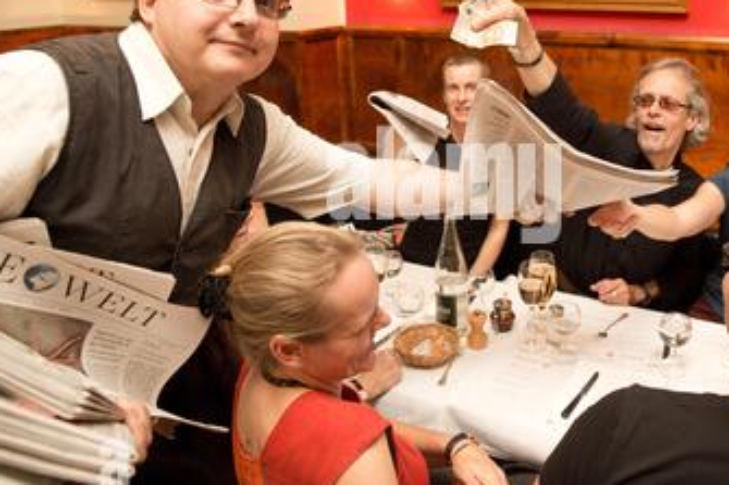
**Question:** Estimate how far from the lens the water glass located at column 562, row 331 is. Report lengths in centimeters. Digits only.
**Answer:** 212.4

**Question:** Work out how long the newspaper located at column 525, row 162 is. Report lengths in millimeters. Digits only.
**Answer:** 577

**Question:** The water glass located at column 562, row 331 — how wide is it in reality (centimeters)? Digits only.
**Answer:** 6.4

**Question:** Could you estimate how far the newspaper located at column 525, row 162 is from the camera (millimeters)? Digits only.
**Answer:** 2054

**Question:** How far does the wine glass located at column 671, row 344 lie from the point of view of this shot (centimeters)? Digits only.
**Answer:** 208.3

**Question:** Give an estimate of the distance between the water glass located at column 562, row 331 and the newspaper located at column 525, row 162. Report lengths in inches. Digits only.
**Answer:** 13.5

